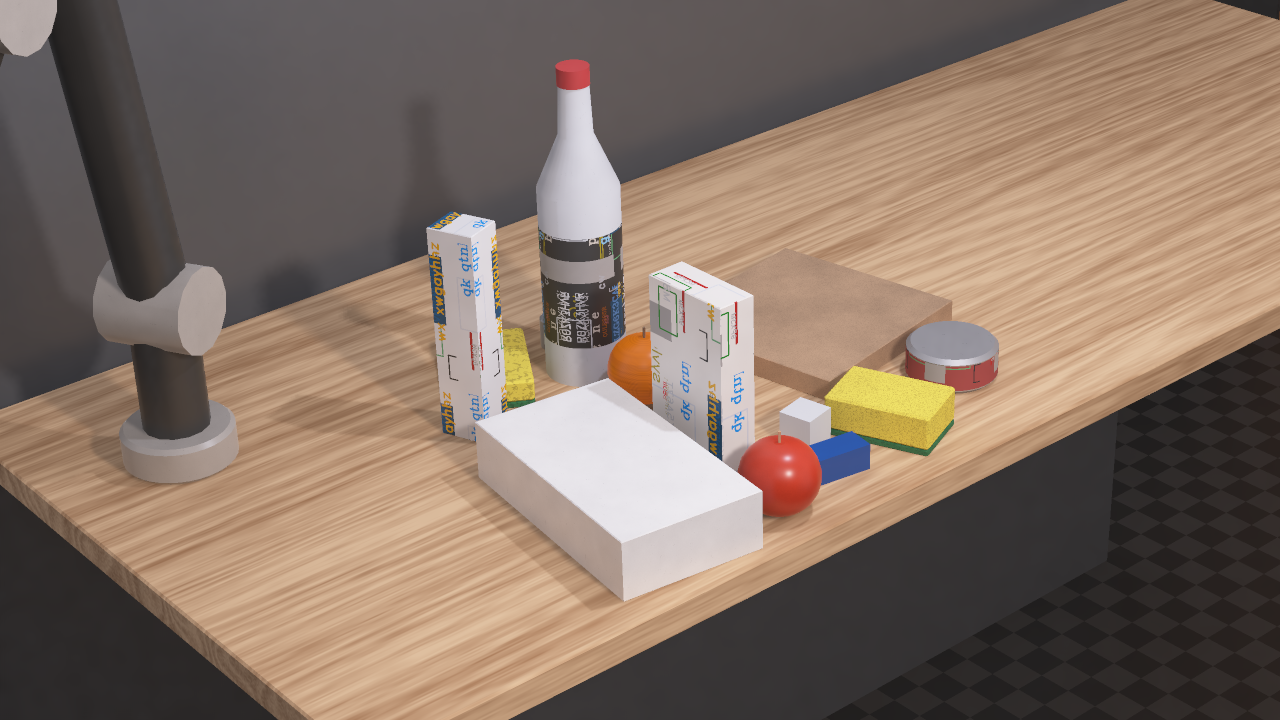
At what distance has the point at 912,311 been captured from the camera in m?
2.25

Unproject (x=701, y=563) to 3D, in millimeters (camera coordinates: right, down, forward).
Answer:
(49, 163, 1898)

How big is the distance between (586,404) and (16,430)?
53.1 centimetres

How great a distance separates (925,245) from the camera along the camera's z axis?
242.6 cm

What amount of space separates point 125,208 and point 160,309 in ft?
0.32

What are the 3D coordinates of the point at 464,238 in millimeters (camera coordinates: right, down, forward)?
(-149, -103, 2002)

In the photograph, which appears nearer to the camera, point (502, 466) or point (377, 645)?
point (377, 645)

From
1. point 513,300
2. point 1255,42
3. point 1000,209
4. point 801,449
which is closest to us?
point 801,449

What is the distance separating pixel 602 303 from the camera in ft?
7.04

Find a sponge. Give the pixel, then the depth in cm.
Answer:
(891, 410), 204.9 cm

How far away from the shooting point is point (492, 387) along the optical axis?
6.834 ft

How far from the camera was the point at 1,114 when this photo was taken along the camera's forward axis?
2116 mm

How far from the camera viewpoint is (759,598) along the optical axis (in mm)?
3054

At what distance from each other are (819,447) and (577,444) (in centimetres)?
21.1

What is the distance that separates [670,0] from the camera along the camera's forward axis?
258.9 centimetres

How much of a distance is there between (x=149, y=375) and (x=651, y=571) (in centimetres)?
47.9

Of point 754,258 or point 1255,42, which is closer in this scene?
point 754,258

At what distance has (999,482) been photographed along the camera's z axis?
3309 mm
